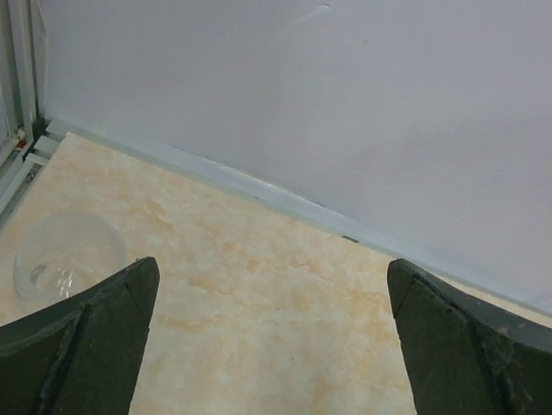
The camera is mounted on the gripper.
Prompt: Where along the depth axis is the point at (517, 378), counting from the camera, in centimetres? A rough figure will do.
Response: 7 cm

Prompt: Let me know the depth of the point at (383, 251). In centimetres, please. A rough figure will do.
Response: 59 cm

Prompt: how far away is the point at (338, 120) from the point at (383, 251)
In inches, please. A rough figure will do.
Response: 9 in

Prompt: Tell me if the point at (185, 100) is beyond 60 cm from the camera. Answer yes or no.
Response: no

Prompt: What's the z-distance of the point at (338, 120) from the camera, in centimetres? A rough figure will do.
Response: 45 cm

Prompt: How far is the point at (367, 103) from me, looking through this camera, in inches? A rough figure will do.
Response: 17 in

